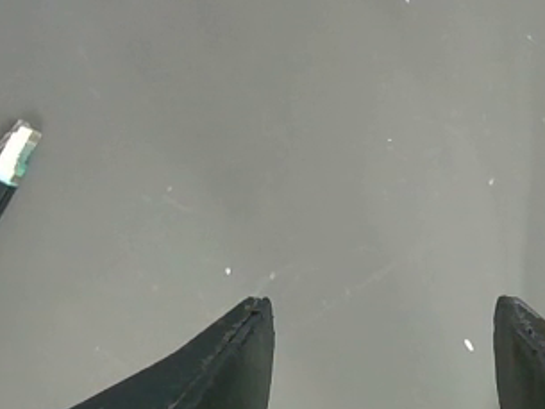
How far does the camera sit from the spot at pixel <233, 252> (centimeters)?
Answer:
32.2
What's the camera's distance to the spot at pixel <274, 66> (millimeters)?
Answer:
319
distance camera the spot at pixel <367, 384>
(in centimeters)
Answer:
35.3
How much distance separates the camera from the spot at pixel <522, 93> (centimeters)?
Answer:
36.5
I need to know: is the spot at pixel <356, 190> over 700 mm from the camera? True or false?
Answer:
false
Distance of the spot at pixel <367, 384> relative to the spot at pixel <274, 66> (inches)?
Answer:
6.5
